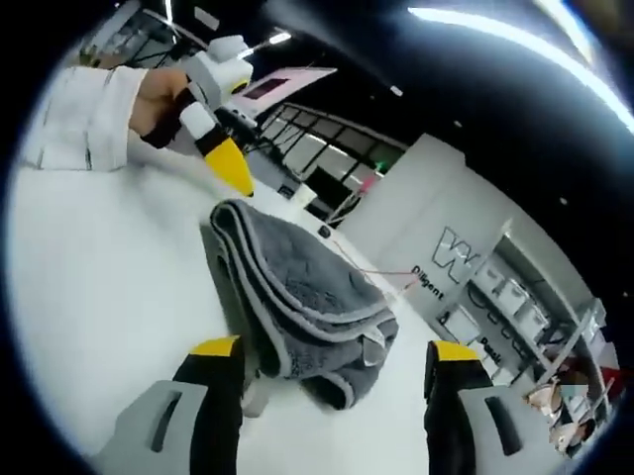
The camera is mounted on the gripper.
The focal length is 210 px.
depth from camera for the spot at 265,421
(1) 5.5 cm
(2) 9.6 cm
2

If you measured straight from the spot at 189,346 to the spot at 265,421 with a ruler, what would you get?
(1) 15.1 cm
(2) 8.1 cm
2

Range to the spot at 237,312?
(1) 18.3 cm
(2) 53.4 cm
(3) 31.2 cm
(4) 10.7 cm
1

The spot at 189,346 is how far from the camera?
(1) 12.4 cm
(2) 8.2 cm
1

